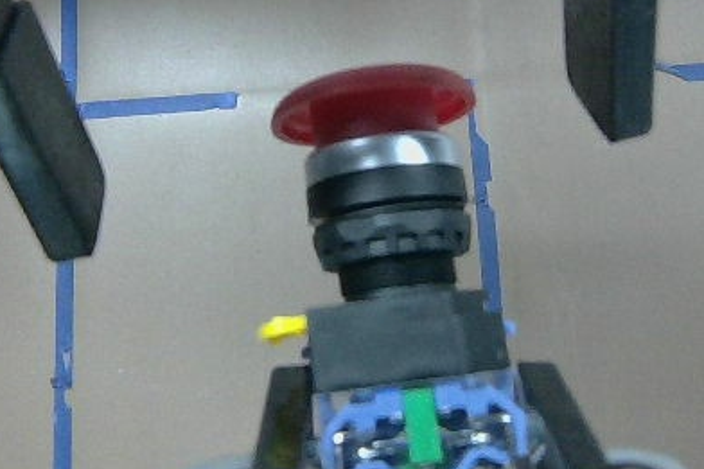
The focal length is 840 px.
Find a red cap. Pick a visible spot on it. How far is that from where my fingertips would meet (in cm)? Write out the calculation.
Where the fingertips would meet: pixel (413, 416), depth ~ 16.0 cm
Red cap: pixel (390, 97), depth ~ 15.9 cm
Ahead = object depth - fingertip depth = 15.9 - 16.0 = -0.1 cm
Right of the fingertips ~ -0.4 cm
Down from the fingertips ~ -6.1 cm
Total distance = sqrt(ahead**2 + right**2 + down**2) = sqrt((-0.1)**2 + (-0.4)**2 + (-6.1)**2) = 6.1 cm
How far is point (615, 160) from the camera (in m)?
0.462
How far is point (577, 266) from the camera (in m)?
0.452
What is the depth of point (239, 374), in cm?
45.6
